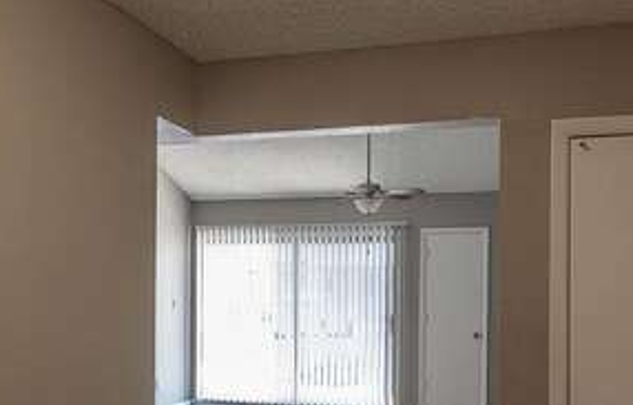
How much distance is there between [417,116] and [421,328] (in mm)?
5419

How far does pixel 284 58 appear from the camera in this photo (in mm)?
3186

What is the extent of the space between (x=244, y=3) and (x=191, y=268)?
6.52 metres

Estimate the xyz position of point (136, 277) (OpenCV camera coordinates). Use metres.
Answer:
(-0.65, 0.27, 2.72)

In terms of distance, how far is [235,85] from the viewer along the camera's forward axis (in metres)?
3.24

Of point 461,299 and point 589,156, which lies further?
point 461,299

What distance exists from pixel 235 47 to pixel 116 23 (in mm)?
562

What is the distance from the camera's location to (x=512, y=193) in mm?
2903

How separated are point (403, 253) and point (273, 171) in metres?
1.69

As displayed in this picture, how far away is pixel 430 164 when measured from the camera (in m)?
7.39

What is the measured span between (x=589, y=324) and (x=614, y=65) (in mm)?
923

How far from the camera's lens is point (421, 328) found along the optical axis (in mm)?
8128

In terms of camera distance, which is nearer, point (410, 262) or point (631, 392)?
point (631, 392)

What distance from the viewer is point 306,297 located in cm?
857

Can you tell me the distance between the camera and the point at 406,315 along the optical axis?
8258mm

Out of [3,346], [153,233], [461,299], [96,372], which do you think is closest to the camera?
[3,346]

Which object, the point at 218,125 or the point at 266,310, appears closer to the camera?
the point at 218,125

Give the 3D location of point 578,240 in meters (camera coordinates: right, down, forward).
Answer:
(0.94, 0.14, 2.84)

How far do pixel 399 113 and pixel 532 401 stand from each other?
1.19 meters

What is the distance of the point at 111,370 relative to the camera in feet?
8.30

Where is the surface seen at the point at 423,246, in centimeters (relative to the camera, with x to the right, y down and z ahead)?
(112, 48, 823)

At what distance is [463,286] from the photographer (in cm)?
809

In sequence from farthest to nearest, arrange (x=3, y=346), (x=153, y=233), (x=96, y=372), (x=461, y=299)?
(x=461, y=299)
(x=153, y=233)
(x=96, y=372)
(x=3, y=346)
